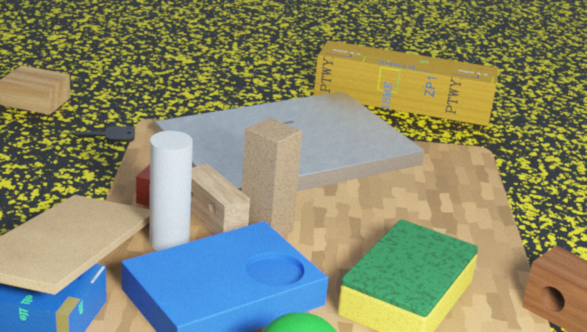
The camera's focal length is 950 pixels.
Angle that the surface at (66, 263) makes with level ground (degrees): 15 degrees
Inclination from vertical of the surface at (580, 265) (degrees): 90 degrees
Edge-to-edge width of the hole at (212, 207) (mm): 10 mm
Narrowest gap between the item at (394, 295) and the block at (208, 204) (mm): 106 mm
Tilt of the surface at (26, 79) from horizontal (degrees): 0 degrees
